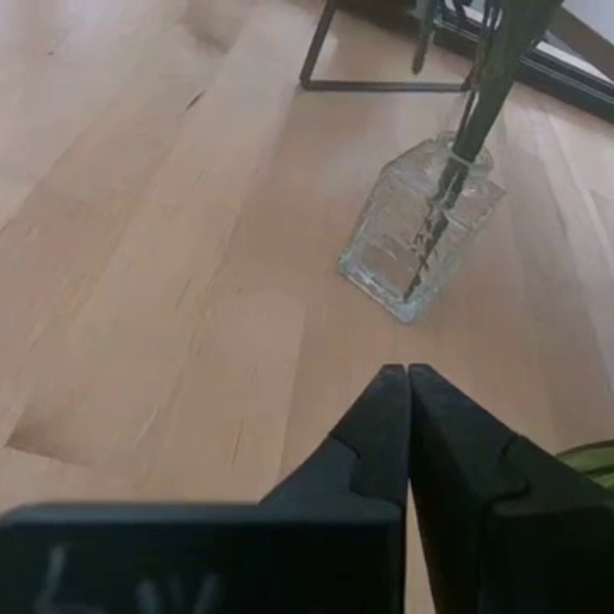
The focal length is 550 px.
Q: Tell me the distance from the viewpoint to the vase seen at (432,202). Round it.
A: Relative to the camera, the vase seen at (432,202) sits at a depth of 26 cm.
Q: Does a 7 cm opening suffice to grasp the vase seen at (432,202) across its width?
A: yep
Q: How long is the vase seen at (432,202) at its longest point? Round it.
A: The real-world length of the vase seen at (432,202) comes to approximately 8 cm.
